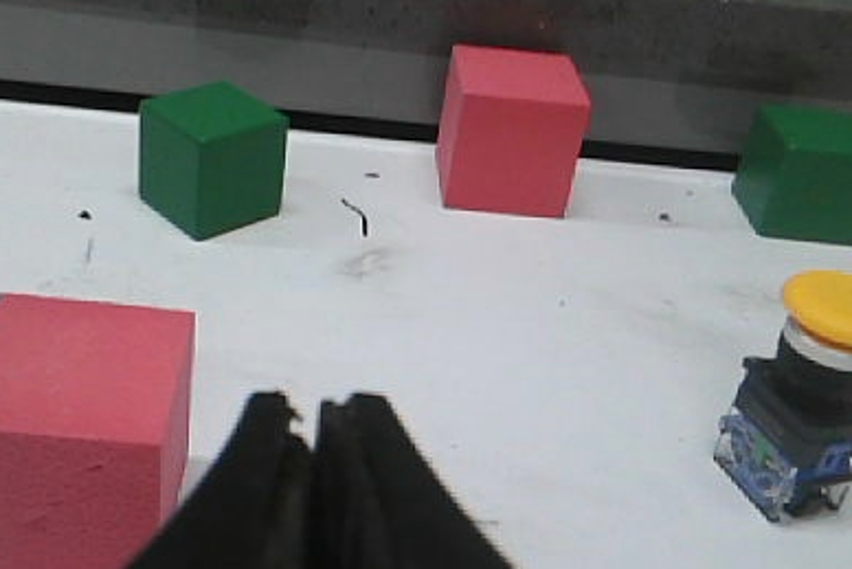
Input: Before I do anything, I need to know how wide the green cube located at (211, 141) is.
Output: Measured across, the green cube located at (211, 141) comes to 2.5 in.
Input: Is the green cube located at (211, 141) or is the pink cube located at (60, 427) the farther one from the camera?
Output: Of the green cube located at (211, 141) and the pink cube located at (60, 427), the one sitting further away is the green cube.
